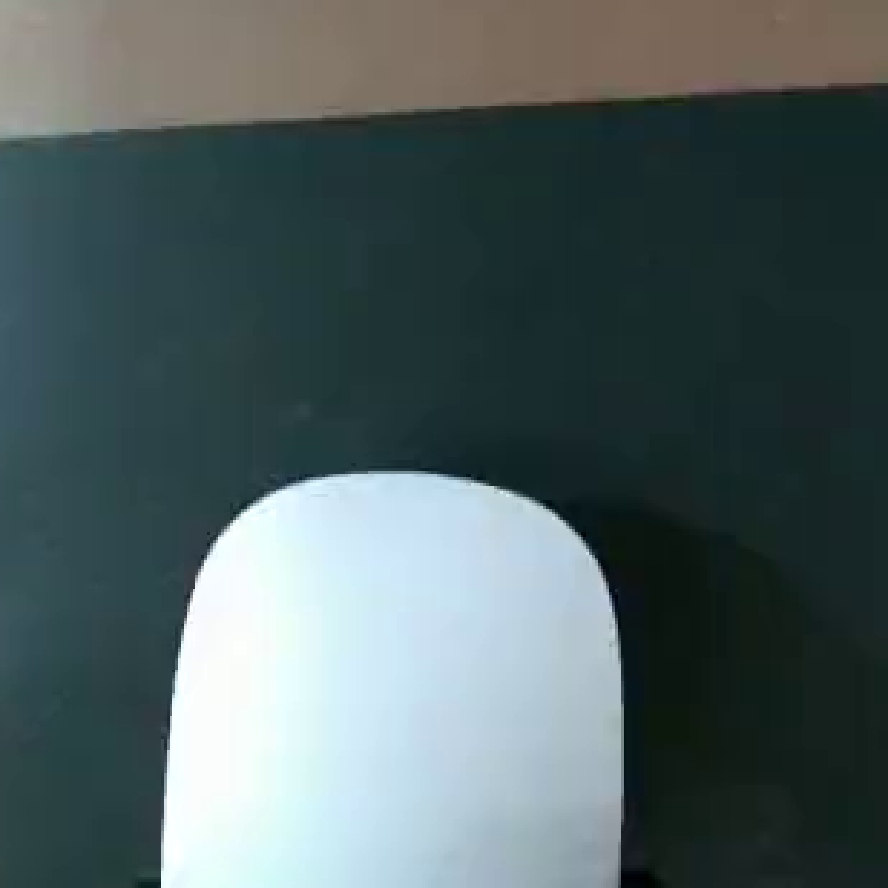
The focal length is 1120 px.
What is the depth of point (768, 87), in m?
0.150
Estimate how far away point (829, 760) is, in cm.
16.5
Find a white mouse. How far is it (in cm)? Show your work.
Position in the image: (398, 757)
Endpoints: (162, 842), (619, 842)
Size in pixels = 619 - 162 = 457 px
Real size ≈ 5.8 cm
Depth = focal length · real size / size in pixels = 1120 · 5.8 / 457 = 14.2 cm
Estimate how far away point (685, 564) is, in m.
0.162
